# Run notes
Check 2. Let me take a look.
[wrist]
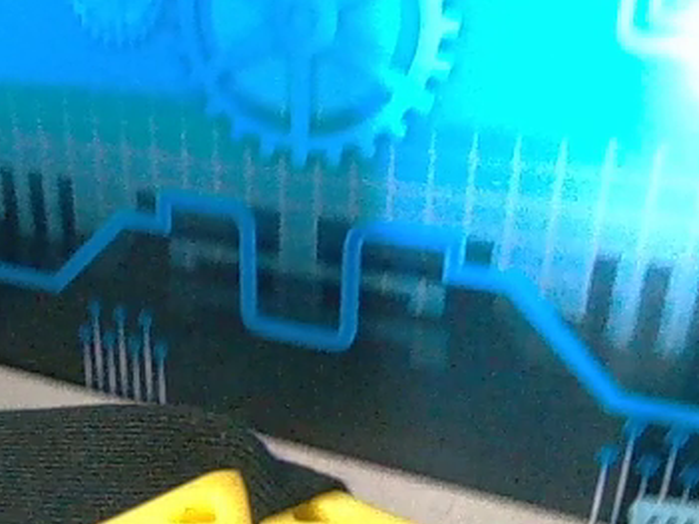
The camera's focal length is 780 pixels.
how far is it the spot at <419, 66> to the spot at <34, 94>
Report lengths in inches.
approximately 17.3 inches
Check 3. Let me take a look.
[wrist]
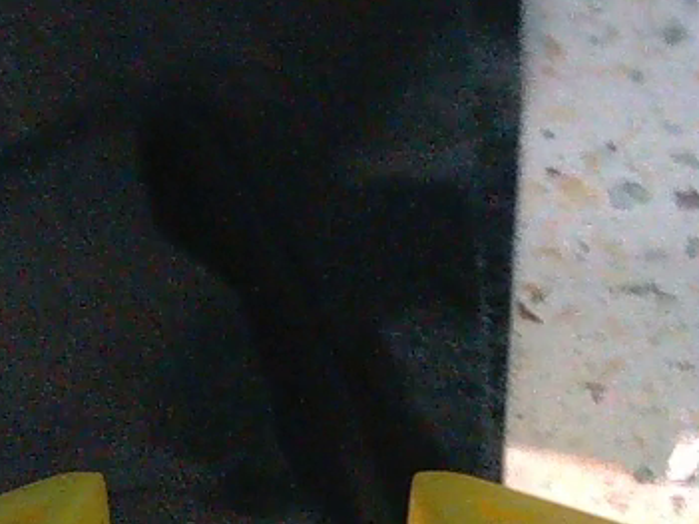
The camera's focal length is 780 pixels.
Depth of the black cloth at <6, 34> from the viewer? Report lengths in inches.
approximately 3.9 inches
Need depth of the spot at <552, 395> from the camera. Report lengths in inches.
approximately 4.1 inches
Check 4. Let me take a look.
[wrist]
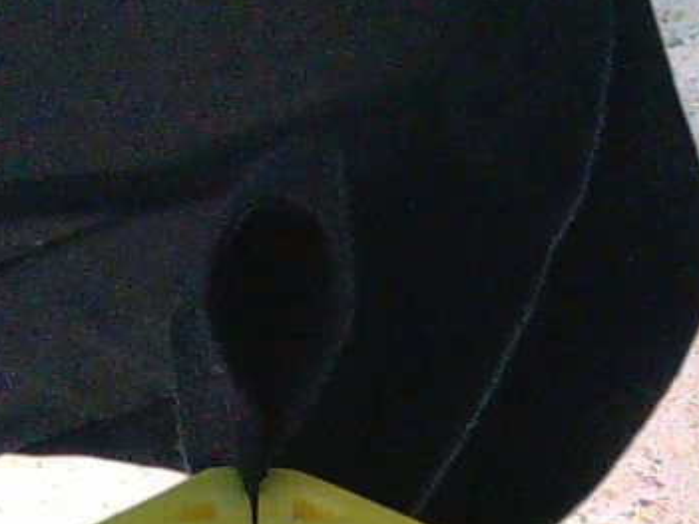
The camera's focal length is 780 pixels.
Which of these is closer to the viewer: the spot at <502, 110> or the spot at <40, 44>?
the spot at <502, 110>
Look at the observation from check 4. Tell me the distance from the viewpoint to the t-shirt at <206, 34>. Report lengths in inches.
approximately 8.6 inches
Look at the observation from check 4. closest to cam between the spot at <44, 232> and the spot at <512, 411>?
the spot at <512, 411>
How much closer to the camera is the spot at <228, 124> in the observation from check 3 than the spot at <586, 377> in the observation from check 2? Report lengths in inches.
26.9 inches
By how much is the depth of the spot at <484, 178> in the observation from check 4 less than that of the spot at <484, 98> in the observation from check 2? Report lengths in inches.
19.9 inches
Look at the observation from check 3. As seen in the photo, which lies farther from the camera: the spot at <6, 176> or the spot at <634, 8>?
the spot at <6, 176>
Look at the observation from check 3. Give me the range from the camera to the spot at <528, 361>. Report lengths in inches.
approximately 4.0 inches
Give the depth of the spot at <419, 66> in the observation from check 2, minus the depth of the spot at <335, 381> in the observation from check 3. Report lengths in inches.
23.5 inches
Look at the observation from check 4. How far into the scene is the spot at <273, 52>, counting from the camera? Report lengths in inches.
approximately 8.3 inches
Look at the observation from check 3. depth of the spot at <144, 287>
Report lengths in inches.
approximately 4.3 inches
